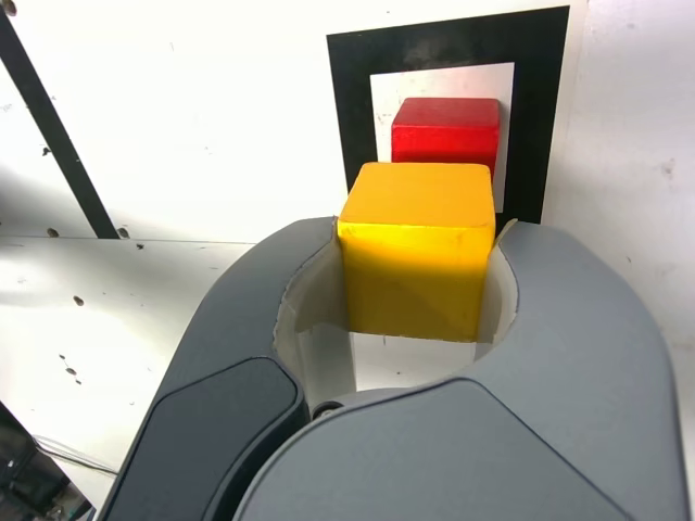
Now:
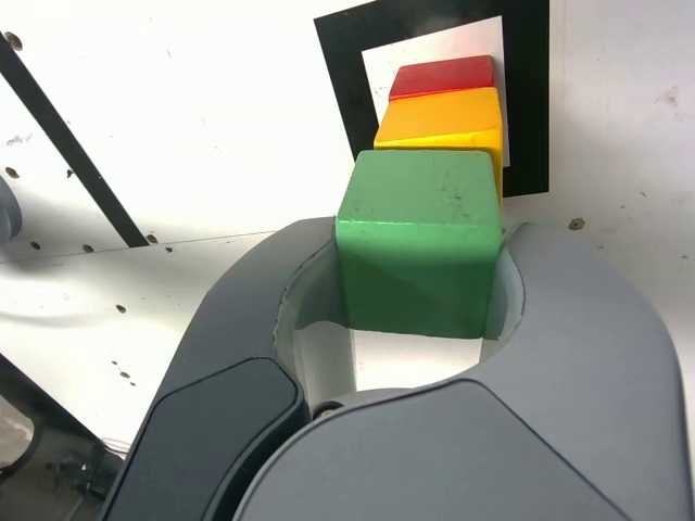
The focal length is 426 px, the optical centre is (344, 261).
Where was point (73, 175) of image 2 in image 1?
[49, 153]
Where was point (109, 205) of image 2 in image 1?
[83, 191]
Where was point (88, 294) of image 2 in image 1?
[45, 281]
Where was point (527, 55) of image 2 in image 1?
[534, 106]
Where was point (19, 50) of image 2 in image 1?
[12, 15]
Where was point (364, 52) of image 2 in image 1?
[372, 76]
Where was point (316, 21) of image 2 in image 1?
[328, 37]
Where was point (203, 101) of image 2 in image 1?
[200, 99]
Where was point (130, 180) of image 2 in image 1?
[110, 169]
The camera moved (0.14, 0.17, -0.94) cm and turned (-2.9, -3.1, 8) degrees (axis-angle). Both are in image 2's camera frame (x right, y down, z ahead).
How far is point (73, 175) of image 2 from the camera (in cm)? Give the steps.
Match in image 1: (49, 153)
Lens distortion: small
Corrected for the turn = (49, 153) rotated by (2.9, 3.1, -8) degrees = (66, 174)
Disparity in x = 66 − 73 = -7 px, too small to triangulate
Estimated depth ≈ 28.2 cm
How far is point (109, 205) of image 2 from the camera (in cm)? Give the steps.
Match in image 1: (83, 191)
Lens distortion: small
Corrected for the turn = (83, 191) rotated by (2.9, 3.1, -8) degrees = (103, 206)
Disparity in x = 103 − 109 = -6 px, too small to triangulate
Estimated depth ≈ 29.2 cm
